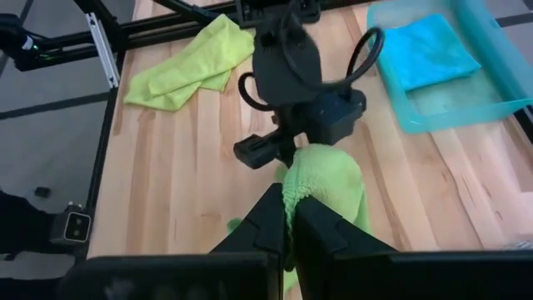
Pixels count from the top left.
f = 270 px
**Question:** Give your best guess for how wide the soft teal microfiber towel @ (431, 59) is.
**Answer:** That'd be about 13.4cm.

**Question:** How far does the soft teal microfiber towel @ (431, 59) lie from the point of view of this shot?
**Answer:** That's 48.7cm.

